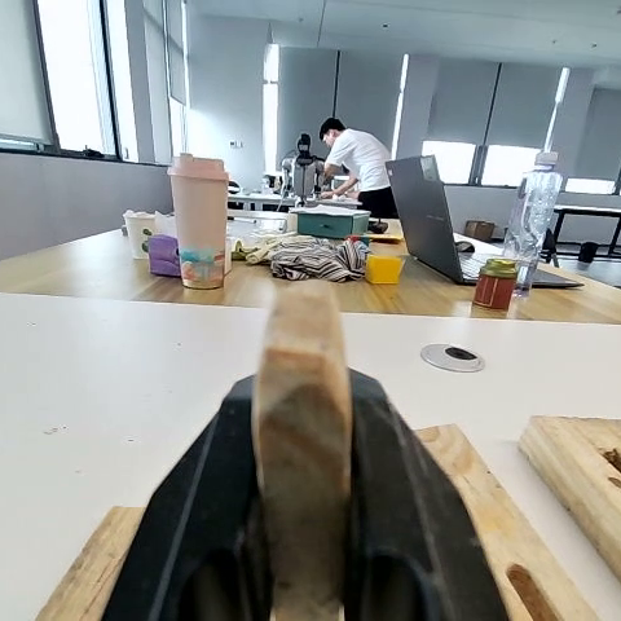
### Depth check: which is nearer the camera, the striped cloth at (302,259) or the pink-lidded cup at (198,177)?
the pink-lidded cup

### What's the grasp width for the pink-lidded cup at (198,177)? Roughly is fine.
7 cm

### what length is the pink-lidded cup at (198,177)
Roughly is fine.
17 cm

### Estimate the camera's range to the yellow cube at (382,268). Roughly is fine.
63 cm

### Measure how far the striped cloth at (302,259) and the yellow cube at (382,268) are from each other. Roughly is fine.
13 cm

